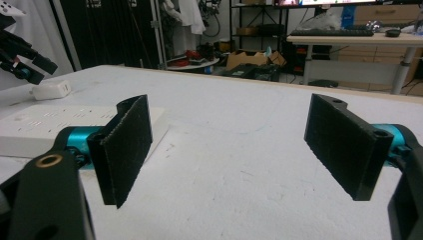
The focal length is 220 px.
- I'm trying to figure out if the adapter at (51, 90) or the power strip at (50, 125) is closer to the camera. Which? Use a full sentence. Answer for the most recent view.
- Looking at the adapter at (51, 90) and the power strip at (50, 125), the camera sits closer to the power strip.
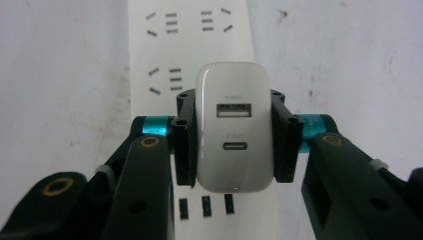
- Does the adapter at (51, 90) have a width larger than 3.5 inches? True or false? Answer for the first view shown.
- False.
